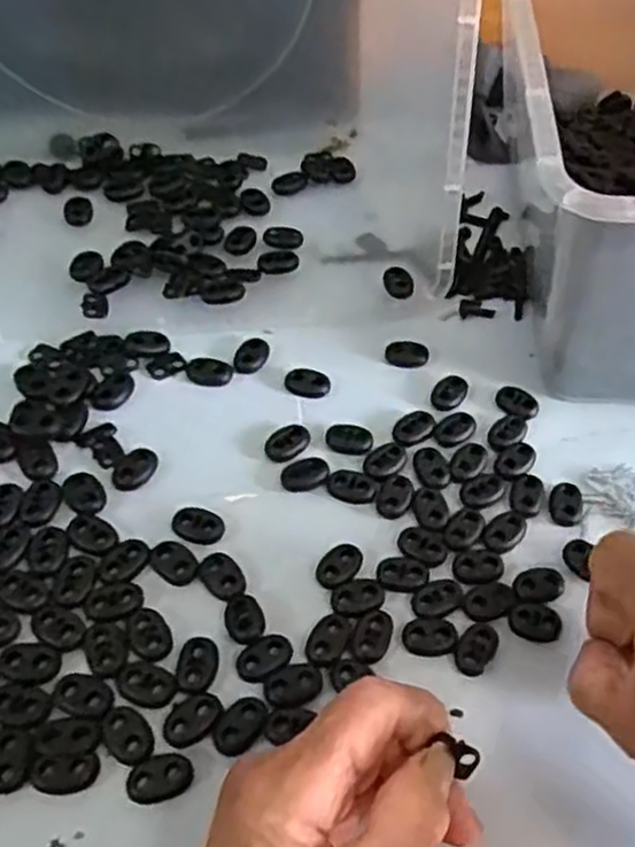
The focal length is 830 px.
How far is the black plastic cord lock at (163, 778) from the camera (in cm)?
29.3
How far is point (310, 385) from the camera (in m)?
0.40
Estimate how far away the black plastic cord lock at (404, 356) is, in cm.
42.3
